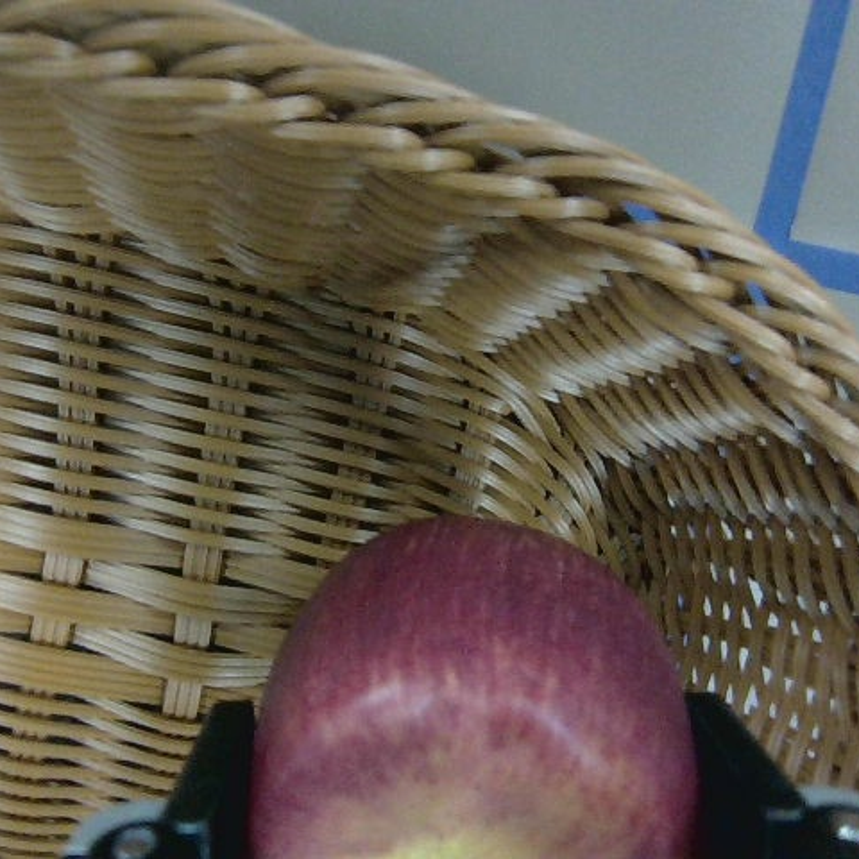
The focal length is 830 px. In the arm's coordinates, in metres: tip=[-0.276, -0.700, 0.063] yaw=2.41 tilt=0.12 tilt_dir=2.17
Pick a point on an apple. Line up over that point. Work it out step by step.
Apple: pixel (475, 697)
Going straight down, the gripper lands at: (422, 627)
Error right in the image ~ -0.006 m, ignoring height (the point only appears right of the landing spot because of the viewpoint)
Error up in the image ~ 0.027 m, ignoring height (the point only appears below the landing spot because of the viewpoint)
Image right, in the arm's axes = (cos(yaw), sin(yaw)) = (cos(2.41), sin(2.41)) = (-0.744, 0.668)
Image up, in the arm's axes = (-sin(yaw), cos(yaw)) = (-0.668, -0.744)
Move = error right * image right + error up * image up = -0.006 * (-0.744, 0.668) + 0.027 * (-0.668, -0.744) = (-0.014, -0.024) m
New position = tip + move = (-0.276, -0.700) + (-0.014, -0.024) = (-0.290, -0.724) m
Distance to move = sqrt((-0.014)**2 + (-0.024)**2) = 0.028 m
Lined up to begin with (within 0.02 m)? 0.028 >= 0.02, so no
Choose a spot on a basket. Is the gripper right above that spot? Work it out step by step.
Basket: pixel (208, 296)
Going straight down, the gripper lands at: (422, 627)
Error right in the image ~ -0.048 m
Error up in the image ~ 0.085 m
Image right, in the arm's axes = (cos(yaw), sin(yaw)) = (cos(2.41), sin(2.41)) = (-0.744, 0.668)
Image up, in the arm's axes = (-sin(yaw), cos(yaw)) = (-0.668, -0.744)
Move = error right * image right + error up * image up = -0.048 * (-0.744, 0.668) + 0.085 * (-0.668, -0.744) = (-0.021, -0.095) m
New position = tip + move = (-0.276, -0.700) + (-0.021, -0.095) = (-0.297, -0.795) m
Distance to move = sqrt((-0.021)**2 + (-0.095)**2) = 0.097 m
Lined up (within 0.02 m)? 0.097 >= 0.02, so no
